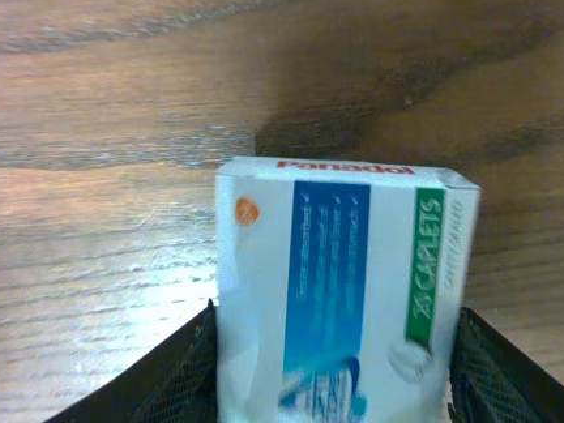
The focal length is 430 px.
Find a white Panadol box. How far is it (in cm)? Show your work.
Position in the image: (345, 233)
Opposite edges: (219, 290), (462, 290)
Apparent span = 462 - 219 = 243 px
Real span ~ 4.4 cm
Depth = focal length * real span / apparent span = 430 * 4.4 / 243 = 7.8 cm
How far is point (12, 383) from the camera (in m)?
0.119
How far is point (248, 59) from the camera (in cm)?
10.6
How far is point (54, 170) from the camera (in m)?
0.110
